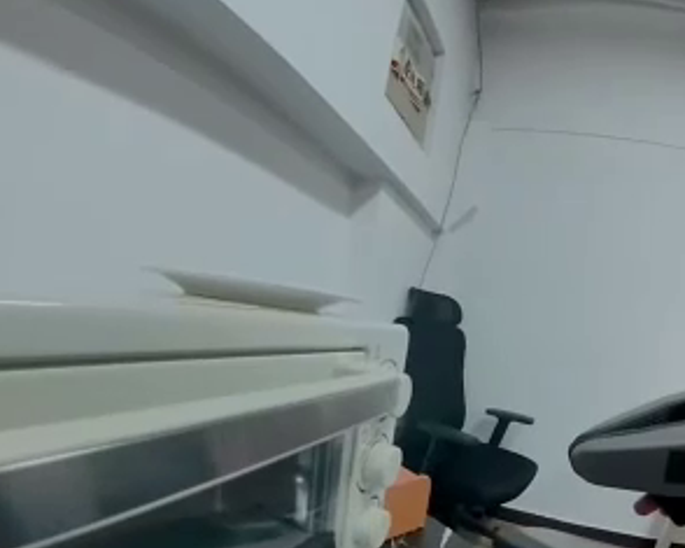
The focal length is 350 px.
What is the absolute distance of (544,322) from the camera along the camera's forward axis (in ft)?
4.95

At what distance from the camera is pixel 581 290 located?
1.45m

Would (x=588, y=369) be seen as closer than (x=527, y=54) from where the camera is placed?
Yes

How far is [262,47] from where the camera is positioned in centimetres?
66.7

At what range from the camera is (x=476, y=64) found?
6.270ft

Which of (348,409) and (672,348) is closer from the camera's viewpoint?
(348,409)

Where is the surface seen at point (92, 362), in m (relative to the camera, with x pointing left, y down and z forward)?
(0.082, 0.024, 0.104)

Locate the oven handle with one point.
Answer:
(31, 416)

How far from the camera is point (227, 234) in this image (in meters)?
0.82

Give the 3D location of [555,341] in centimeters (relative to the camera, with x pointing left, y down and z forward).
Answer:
(-101.6, 29.1, 146.4)

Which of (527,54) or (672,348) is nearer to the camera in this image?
(672,348)

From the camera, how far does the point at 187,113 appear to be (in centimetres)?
70.0

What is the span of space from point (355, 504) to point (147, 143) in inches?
26.97

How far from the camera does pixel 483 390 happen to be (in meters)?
1.60

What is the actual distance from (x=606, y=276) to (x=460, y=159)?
984mm

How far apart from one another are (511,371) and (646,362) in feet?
2.22

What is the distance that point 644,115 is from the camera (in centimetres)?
142.5

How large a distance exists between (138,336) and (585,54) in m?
2.42
